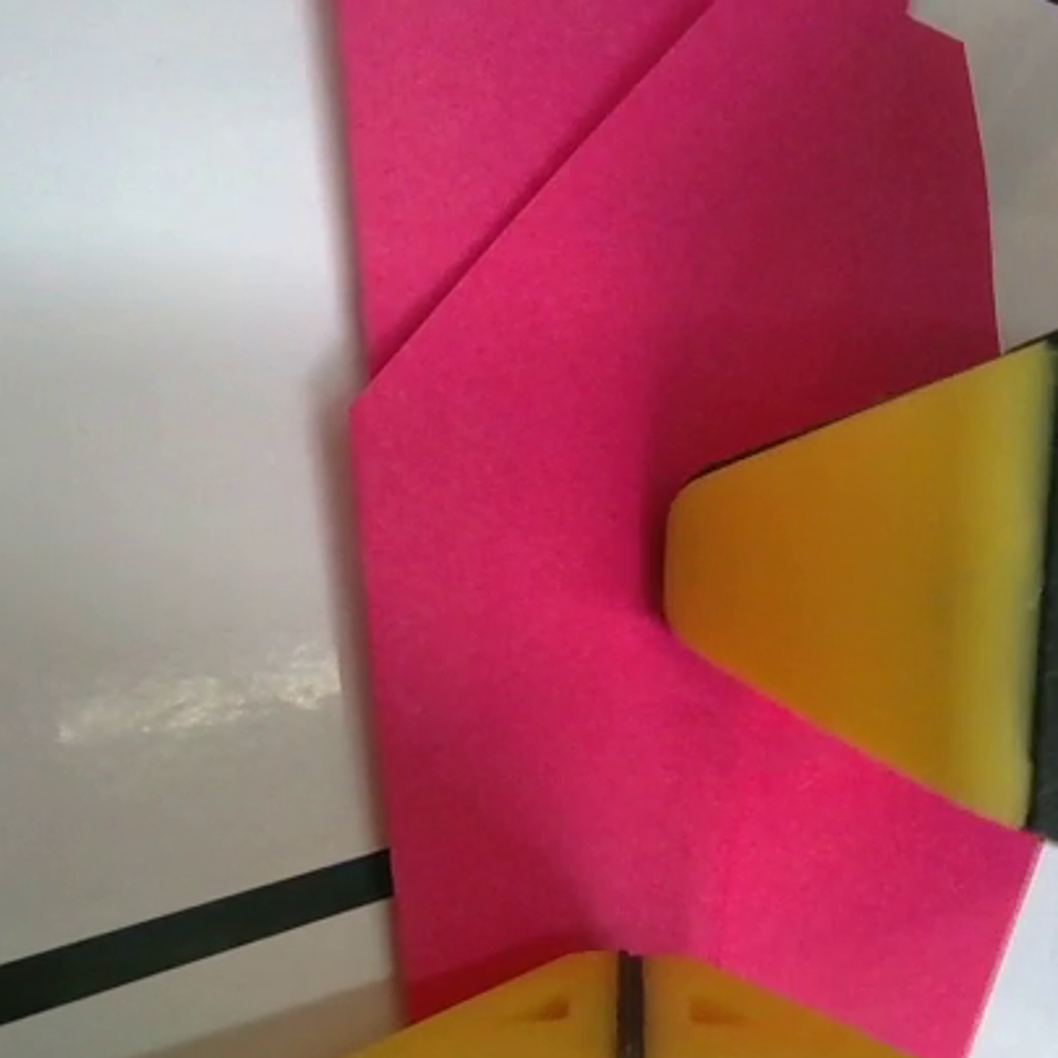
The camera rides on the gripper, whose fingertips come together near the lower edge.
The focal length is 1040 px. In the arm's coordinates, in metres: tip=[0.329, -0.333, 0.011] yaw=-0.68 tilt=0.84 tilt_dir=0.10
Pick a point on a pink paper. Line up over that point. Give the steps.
Pink paper: pixel (756, 259)
Spot straight below the gripper: (604, 1000)
Offset right in the picture ~ 0.019 m
Offset up in the picture ~ 0.077 m
Picture right, in the arm's axes = (cos(yaw), sin(yaw)) = (cos(-0.68), sin(-0.68)) = (0.778, -0.629)
Picture up, in the arm's axes = (-sin(yaw), cos(yaw)) = (0.629, 0.778)
Move = offset right * picture right + offset up * picture up = 0.019 * (0.778, -0.629) + 0.077 * (0.629, 0.778) = (0.063, 0.048) m
Goal = tip + move = (0.329, -0.333) + (0.063, 0.048) = (0.392, -0.285) m
Distance to move = sqrt(0.063**2 + 0.048**2) = 0.079 m
Lined up before moving (within 0.02 m)? 0.079 >= 0.02, so no
